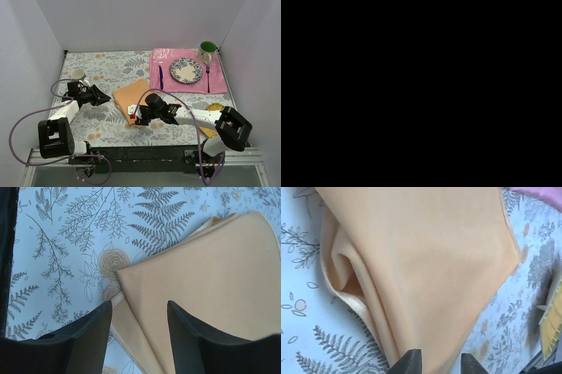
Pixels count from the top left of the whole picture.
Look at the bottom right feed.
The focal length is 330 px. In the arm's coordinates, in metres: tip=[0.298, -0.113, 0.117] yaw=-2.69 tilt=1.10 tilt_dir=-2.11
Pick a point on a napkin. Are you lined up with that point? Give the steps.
Napkin: at (424, 225)
Spot straight below the gripper: (299, 317)
Gap right in the image: about 0.128 m
Gap up in the image: about 0.044 m
Image right, in the arm's axes = (cos(yaw), sin(yaw)) = (cos(-2.69), sin(-2.69)) = (-0.900, -0.436)
Image up, in the arm's axes = (-sin(yaw), cos(yaw)) = (0.436, -0.900)
Move = gap right * image right + gap up * image up = 0.128 * (-0.900, -0.436) + 0.044 * (0.436, -0.900) = (-0.096, -0.095) m
Target = tip + move = (0.298, -0.113) + (-0.096, -0.095) = (0.202, -0.208) m
Distance to move = sqrt((-0.096)^2 + (-0.095)^2) = 0.135 m
Lined up (within 0.02 m)? 0.135 >= 0.02, so no
